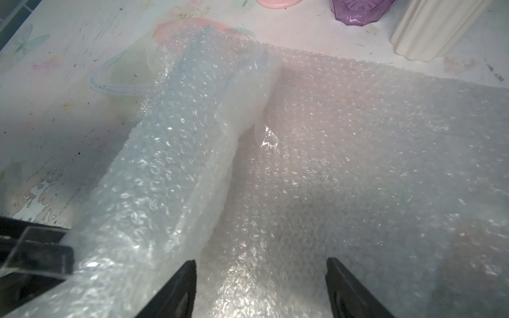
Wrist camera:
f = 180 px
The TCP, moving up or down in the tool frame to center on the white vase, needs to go 124 mm up.
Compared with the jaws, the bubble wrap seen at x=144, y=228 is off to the left.
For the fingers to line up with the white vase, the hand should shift 165 mm to the right.
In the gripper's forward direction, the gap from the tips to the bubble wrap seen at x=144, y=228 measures 19 mm.
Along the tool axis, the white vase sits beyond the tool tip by 143 mm.
